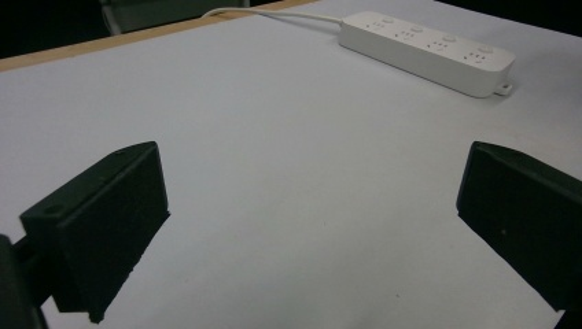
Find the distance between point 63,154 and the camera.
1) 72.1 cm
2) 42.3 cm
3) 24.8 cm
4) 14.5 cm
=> 3
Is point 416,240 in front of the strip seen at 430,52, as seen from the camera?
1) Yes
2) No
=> 1
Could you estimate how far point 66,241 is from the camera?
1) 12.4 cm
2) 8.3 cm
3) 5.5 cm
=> 3
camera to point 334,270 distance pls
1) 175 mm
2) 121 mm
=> 1
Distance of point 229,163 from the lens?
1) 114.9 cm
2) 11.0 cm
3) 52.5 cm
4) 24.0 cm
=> 4
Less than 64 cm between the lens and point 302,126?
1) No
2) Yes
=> 2
